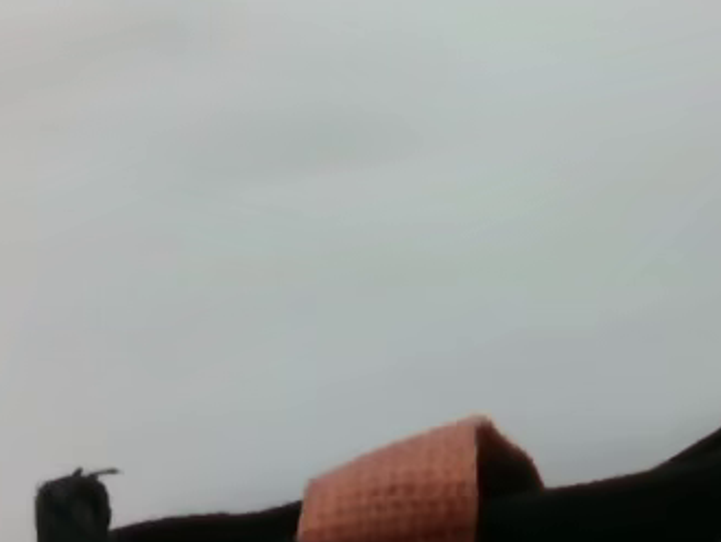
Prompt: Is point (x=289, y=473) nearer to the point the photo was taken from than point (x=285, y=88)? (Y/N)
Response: Y.

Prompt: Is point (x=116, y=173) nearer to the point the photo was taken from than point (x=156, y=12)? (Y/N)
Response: Y.

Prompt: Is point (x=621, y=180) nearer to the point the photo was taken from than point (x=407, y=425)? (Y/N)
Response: N.

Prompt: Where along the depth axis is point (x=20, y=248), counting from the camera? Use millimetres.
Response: 527 mm.

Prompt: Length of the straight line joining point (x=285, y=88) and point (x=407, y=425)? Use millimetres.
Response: 206 mm.

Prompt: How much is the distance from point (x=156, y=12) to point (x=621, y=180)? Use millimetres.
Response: 246 mm.

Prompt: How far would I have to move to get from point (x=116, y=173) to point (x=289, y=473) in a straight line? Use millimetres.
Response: 178 mm.

